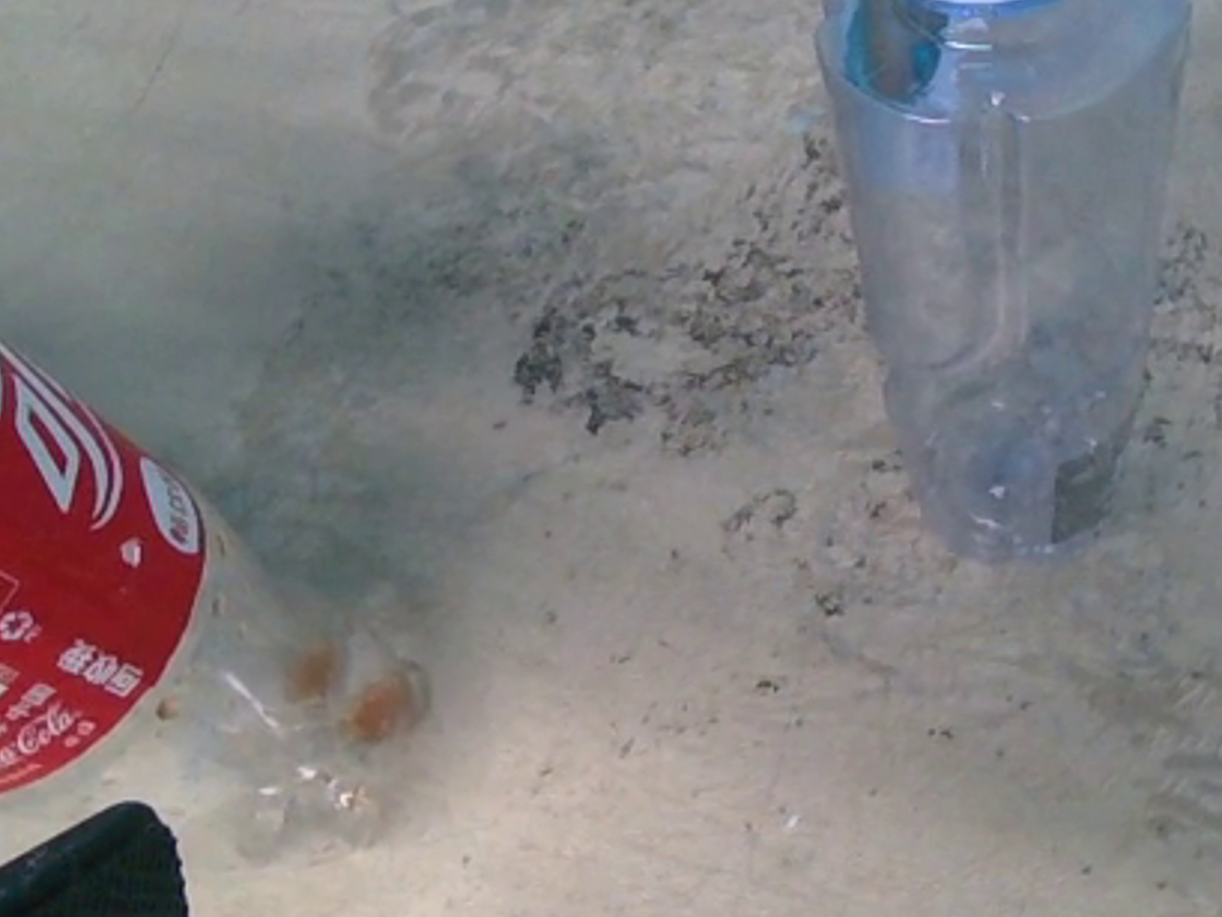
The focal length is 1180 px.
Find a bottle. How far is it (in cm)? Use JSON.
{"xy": [1008, 22], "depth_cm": 16.0}
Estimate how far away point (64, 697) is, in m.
0.192
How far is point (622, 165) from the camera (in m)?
0.387
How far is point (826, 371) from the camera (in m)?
0.333
